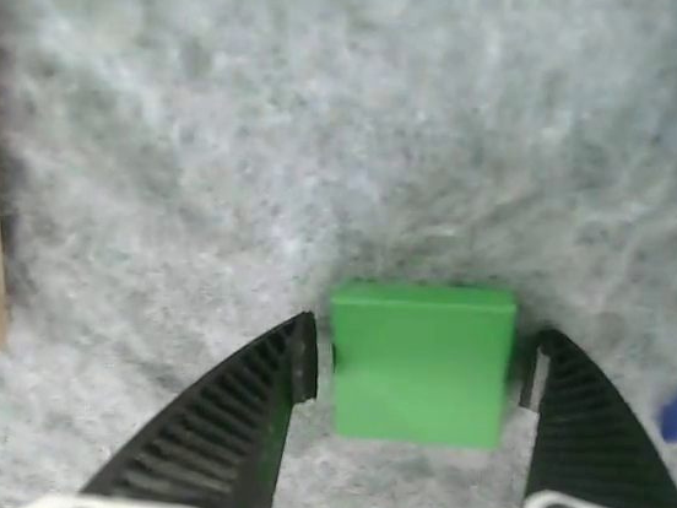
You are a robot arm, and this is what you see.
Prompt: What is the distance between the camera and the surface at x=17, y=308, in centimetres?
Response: 14.1 centimetres

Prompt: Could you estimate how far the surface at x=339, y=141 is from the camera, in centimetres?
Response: 10.4 centimetres

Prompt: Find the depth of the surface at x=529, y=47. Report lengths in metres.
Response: 0.090 metres

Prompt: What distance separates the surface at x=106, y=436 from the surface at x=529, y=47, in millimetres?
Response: 153 millimetres

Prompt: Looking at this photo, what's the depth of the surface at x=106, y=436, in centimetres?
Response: 16.6 centimetres

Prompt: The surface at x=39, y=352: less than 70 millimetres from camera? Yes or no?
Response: no

